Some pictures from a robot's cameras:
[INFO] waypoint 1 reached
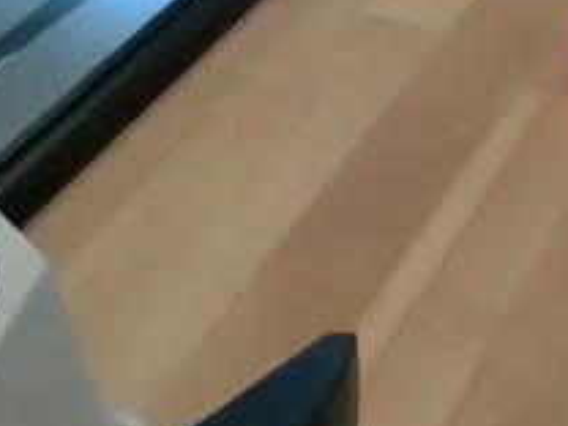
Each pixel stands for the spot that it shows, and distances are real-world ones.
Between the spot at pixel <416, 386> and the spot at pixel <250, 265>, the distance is 83 millimeters.
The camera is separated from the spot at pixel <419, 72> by 398 millimeters.
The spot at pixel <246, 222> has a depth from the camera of 353 millimeters.
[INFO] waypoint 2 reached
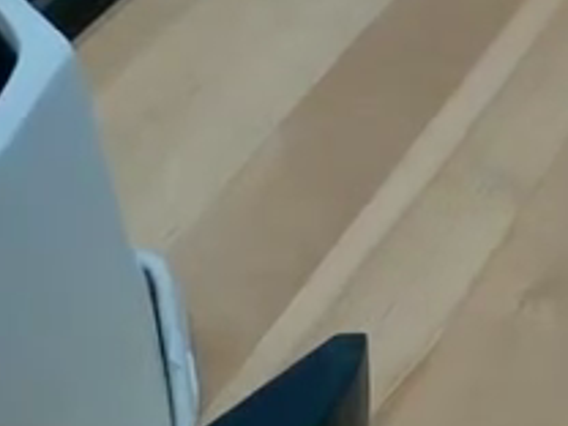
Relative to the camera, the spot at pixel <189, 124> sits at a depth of 329 millimeters.
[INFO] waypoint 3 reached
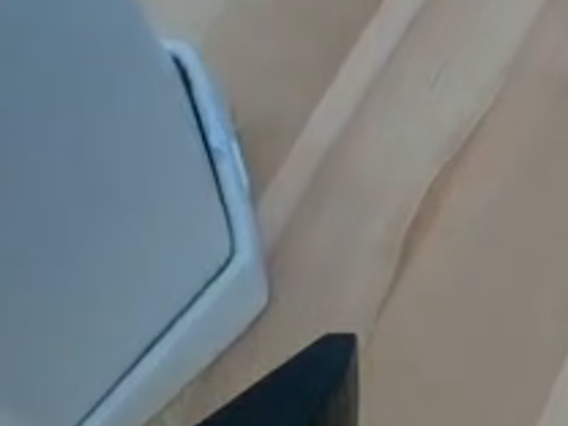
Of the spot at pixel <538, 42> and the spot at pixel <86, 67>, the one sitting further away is the spot at pixel <538, 42>.
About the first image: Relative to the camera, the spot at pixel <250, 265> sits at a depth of 338 millimeters.
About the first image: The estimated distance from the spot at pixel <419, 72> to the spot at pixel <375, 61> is 22 millimeters.
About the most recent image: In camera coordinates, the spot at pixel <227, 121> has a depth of 249 millimeters.
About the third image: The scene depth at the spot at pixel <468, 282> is 219 millimeters.
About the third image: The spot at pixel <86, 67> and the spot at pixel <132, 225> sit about 38 millimeters from each other.
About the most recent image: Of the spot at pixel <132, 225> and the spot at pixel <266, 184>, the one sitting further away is the spot at pixel <266, 184>.
